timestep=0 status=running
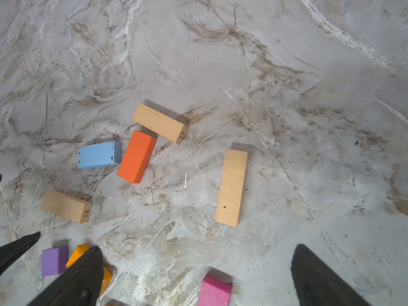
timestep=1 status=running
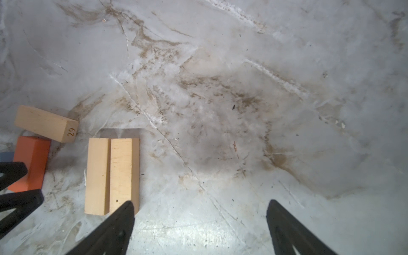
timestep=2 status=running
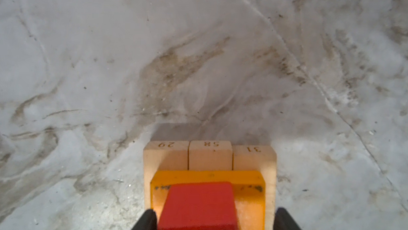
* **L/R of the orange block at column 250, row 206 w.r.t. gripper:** right
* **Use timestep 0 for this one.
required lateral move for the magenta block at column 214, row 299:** right
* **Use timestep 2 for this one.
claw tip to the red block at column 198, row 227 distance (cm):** 1.7
